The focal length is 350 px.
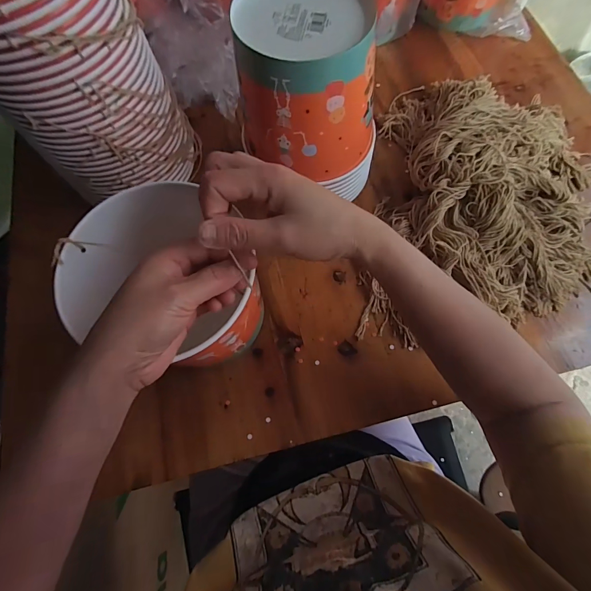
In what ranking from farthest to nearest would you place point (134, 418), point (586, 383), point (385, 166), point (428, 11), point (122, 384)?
point (586, 383) > point (428, 11) > point (385, 166) > point (134, 418) > point (122, 384)

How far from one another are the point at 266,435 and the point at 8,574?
0.209m

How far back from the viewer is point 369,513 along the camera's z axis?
12.41 inches

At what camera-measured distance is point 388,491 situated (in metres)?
0.324

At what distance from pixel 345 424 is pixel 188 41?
535 mm

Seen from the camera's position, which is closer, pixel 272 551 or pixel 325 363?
pixel 272 551

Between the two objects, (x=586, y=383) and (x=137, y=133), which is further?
(x=586, y=383)

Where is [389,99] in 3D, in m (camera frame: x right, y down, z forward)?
(0.144, -0.294, 0.524)

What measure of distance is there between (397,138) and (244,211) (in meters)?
0.307

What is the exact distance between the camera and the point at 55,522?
0.237 metres

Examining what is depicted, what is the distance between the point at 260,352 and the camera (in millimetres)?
403

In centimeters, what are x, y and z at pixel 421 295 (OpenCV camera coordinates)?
(9.7, 0.0, 25.8)

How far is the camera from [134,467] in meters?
0.367

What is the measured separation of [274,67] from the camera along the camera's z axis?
1.000ft

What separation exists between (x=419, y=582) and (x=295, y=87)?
392 millimetres

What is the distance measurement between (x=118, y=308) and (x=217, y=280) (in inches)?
2.55

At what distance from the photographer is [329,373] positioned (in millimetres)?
385

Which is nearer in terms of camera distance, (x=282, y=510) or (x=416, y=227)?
(x=282, y=510)

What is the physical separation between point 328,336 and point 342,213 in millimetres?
195

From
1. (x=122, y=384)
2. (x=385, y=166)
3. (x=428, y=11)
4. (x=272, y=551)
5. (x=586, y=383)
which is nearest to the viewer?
(x=122, y=384)

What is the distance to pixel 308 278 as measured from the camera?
43.1cm

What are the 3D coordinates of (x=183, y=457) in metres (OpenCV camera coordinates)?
(-0.115, 0.169, 0.364)

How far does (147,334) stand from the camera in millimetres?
223
